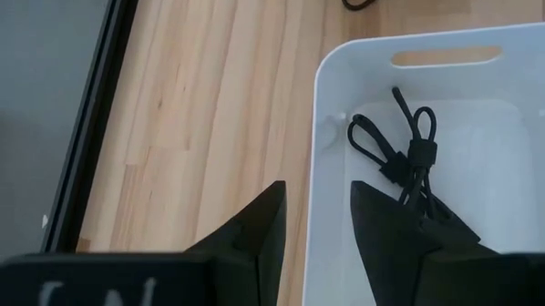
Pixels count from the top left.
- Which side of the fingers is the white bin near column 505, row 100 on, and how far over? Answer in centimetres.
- 13.5 centimetres to the right
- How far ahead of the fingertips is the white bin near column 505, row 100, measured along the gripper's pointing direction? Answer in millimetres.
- 103 millimetres
